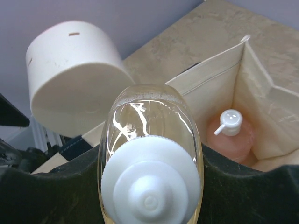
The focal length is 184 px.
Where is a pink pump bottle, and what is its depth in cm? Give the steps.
Pixel: (231, 135)
Endpoints: (211, 122), (252, 145)
Apparent span = sqrt((252 - 211)^2 + (145 - 122)^2) = 47 px
Physical span: about 7.4 cm
Distance from the camera = focal length * physical span / apparent span = 184 * 7.4 / 47 = 29.0 cm
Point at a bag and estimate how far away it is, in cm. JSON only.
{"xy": [219, 77], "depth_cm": 23.7}
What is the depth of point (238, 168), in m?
0.072
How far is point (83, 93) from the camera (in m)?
0.382
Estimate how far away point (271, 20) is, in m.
0.541
